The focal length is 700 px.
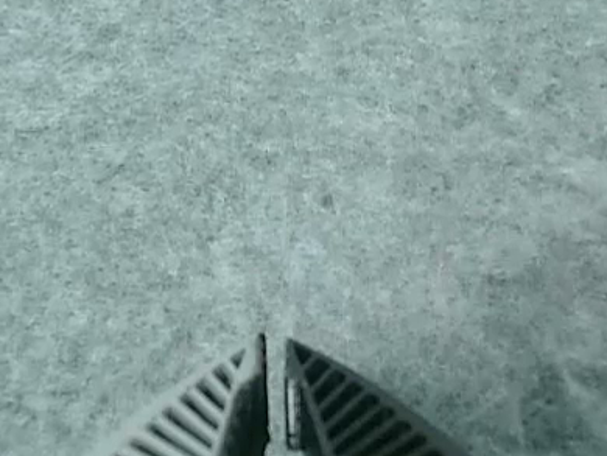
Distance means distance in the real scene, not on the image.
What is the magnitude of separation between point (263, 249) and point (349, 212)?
0.027m

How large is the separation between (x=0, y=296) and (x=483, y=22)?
0.175 metres

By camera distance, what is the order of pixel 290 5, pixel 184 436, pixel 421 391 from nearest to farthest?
1. pixel 184 436
2. pixel 421 391
3. pixel 290 5

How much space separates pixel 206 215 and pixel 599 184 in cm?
11.8

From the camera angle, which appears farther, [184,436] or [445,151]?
[445,151]

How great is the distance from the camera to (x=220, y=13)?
9.67 inches

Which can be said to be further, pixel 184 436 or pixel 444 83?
pixel 444 83

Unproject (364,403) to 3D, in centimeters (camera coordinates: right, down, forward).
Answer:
(1.0, 2.8, 11.2)

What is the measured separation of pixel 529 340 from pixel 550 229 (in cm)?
3.5

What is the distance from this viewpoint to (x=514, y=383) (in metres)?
0.180

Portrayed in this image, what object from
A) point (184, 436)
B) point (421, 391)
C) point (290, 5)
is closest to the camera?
point (184, 436)

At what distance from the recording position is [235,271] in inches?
7.64

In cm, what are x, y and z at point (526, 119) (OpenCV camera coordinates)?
(7.1, -3.4, 22.0)

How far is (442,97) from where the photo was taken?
0.736 feet

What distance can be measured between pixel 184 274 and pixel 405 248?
62 millimetres

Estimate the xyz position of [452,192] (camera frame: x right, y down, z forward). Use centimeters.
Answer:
(4.4, -1.1, 20.6)

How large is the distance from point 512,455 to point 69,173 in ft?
0.481

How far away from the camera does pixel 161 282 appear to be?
0.633ft

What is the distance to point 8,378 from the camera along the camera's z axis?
180 millimetres

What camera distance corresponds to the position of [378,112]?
221mm

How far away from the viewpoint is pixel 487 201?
0.671ft

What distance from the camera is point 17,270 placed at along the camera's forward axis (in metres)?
0.196
